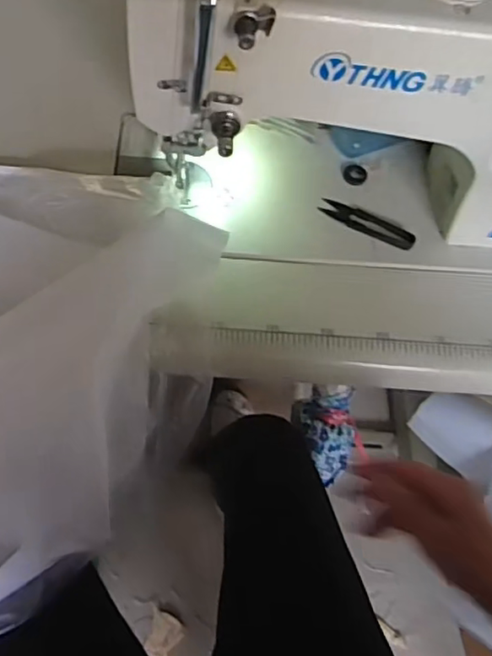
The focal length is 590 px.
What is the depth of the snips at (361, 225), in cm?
59.7
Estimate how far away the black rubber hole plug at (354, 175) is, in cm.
62.8
